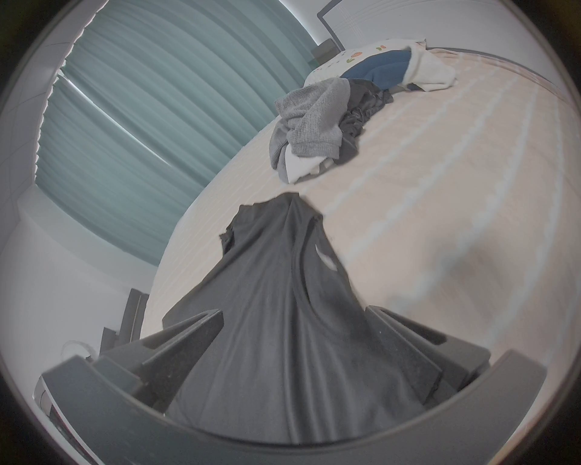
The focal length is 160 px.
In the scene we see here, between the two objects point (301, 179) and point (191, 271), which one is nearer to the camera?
point (301, 179)

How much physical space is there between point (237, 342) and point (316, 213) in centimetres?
21.9

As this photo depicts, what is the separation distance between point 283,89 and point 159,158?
1.277 metres

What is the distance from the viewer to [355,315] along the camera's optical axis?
0.127 m

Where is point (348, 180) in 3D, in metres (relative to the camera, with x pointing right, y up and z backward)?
(0.089, 0.080, -0.224)

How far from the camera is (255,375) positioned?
5.96 inches

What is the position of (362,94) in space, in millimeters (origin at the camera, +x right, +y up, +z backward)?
(148, 284, -239)

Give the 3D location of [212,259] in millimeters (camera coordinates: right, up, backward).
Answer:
(-201, -69, -375)

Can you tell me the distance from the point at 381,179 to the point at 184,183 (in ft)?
5.590

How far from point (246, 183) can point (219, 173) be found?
0.766 m

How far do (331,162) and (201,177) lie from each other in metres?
1.509

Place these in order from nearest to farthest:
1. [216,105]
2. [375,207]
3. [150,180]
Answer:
[375,207] < [216,105] < [150,180]

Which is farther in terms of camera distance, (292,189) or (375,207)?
(292,189)

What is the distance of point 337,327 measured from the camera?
0.435 ft

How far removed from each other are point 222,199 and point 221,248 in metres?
0.304

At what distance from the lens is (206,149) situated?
47.50 inches

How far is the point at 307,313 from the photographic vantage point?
0.159m

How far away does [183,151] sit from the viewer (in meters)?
1.149

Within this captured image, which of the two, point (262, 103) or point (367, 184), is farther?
point (262, 103)

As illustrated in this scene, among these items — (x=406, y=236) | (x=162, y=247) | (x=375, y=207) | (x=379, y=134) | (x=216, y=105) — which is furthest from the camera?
(x=162, y=247)

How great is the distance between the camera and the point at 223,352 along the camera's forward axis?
0.648 ft

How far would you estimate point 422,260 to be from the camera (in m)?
0.116

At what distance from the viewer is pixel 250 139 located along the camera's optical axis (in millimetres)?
1261
